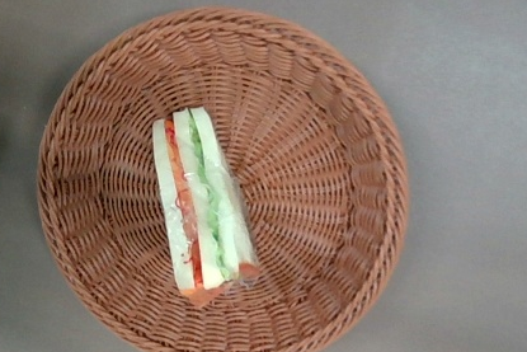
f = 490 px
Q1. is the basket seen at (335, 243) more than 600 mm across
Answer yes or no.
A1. No

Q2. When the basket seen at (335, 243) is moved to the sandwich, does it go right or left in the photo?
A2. left

